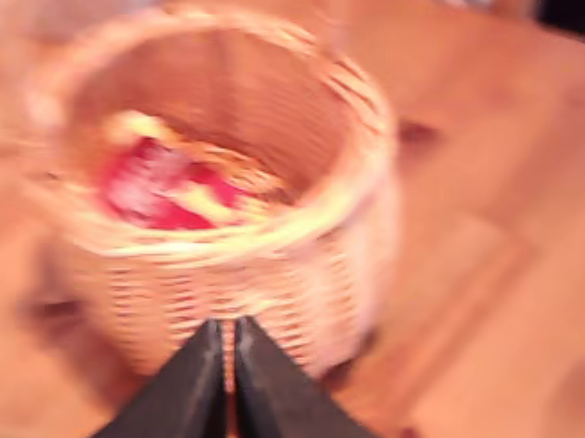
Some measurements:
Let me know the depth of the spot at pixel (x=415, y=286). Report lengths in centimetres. The camera is 48.0 cm from the spot at pixel (x=415, y=286).
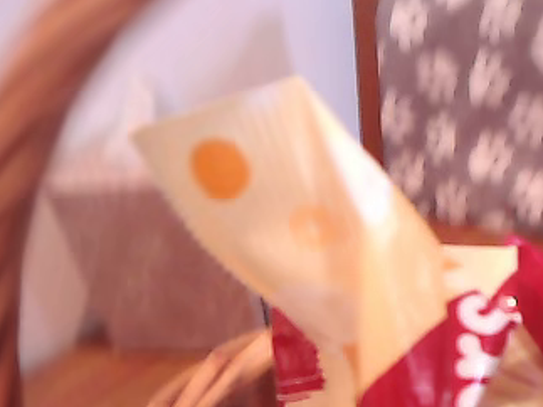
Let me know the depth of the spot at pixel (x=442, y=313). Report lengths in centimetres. The camera is 10.6 cm from the spot at pixel (x=442, y=313).
